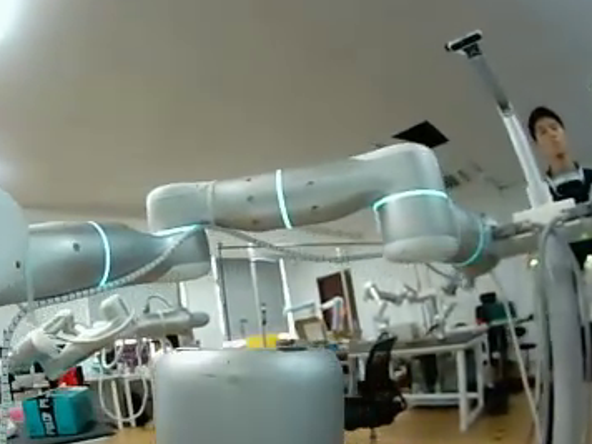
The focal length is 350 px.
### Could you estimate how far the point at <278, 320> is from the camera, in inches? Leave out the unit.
193.4

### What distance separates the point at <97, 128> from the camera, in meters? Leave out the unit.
2.280

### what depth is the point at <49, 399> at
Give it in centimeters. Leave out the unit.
93.2

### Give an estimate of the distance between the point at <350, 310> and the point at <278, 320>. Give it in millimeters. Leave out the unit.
1249

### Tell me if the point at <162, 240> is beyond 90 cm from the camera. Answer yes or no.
no

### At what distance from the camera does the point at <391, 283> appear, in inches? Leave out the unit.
186.0

